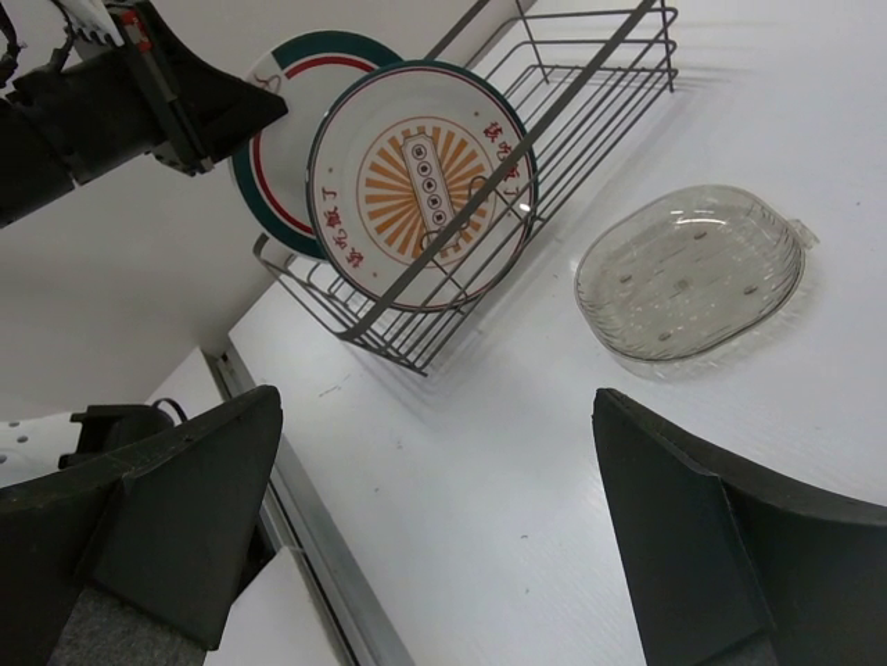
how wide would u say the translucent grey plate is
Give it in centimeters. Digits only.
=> 14.5
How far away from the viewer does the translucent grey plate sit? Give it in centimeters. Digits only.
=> 39.3
